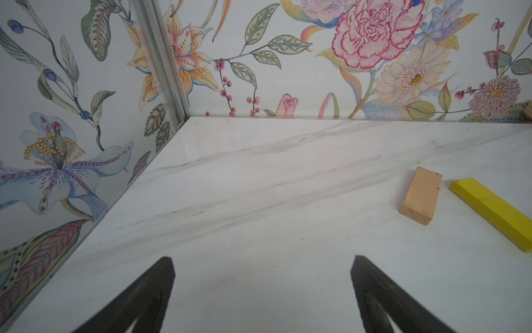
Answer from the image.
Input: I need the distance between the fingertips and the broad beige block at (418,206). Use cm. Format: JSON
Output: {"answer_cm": 22.2}
